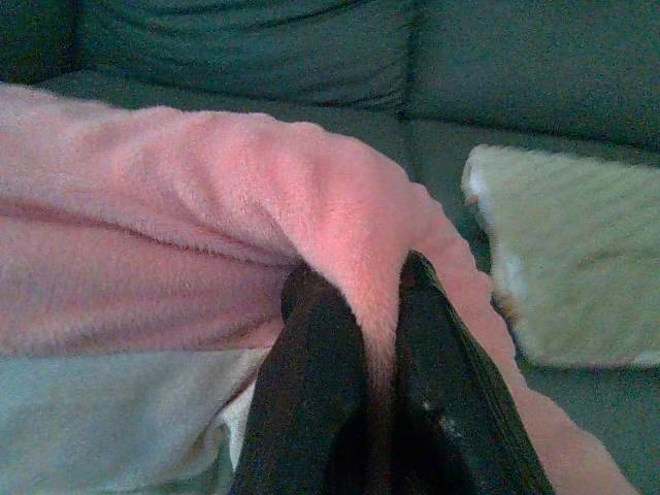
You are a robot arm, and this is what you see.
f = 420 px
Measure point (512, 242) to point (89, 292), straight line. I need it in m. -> Roughly 0.324 m in a straight line.
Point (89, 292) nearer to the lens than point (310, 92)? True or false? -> True
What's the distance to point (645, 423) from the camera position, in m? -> Its depth is about 0.287 m.
